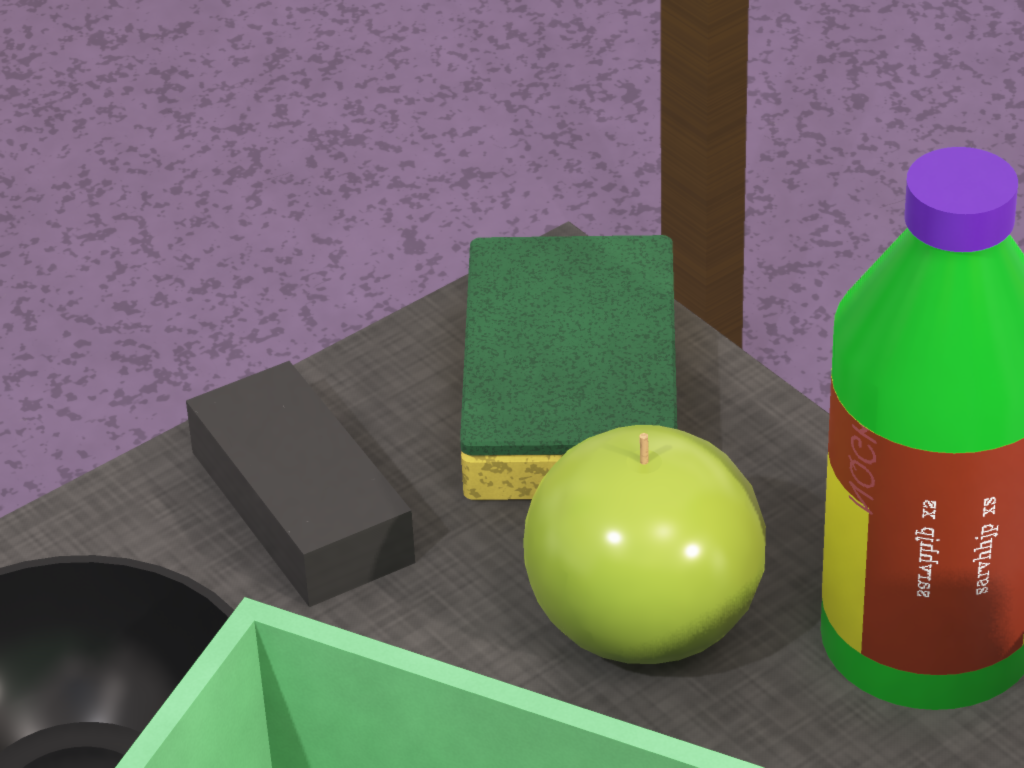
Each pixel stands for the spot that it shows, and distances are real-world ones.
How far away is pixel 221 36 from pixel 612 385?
1633 mm

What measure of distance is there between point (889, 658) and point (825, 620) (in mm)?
30

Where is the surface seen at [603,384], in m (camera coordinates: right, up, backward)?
(0.029, 0.000, -1.038)

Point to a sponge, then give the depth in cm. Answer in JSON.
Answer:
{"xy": [561, 351], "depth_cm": 105.1}

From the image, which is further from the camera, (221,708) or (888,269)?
(888,269)

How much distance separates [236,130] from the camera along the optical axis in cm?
252.4

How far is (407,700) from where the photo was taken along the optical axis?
821 mm

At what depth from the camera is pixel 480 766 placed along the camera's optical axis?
0.82m

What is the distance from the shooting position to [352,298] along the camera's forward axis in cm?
236.3

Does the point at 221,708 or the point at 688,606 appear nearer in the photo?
the point at 221,708

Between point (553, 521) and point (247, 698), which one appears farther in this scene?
point (553, 521)

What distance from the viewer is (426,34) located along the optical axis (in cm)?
261.5

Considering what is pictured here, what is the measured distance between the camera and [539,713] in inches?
31.55

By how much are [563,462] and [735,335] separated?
4.126 ft

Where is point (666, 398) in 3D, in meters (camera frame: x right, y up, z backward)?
(0.049, -0.005, -1.031)

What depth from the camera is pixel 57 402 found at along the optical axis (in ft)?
7.50

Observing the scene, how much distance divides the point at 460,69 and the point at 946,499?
1.70 m

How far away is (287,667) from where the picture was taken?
83.5 cm
